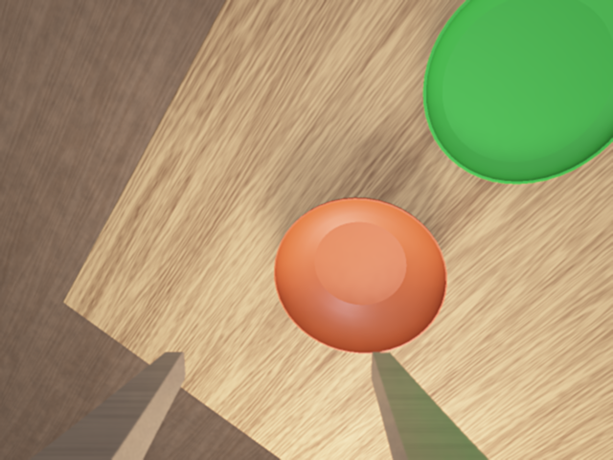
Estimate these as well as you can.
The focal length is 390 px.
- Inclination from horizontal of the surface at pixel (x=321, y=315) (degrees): 41
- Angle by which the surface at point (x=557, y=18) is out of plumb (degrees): 90
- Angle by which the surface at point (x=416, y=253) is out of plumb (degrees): 59
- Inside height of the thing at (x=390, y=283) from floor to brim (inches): 1.3
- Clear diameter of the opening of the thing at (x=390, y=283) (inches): 5.5
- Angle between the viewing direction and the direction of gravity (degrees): 23
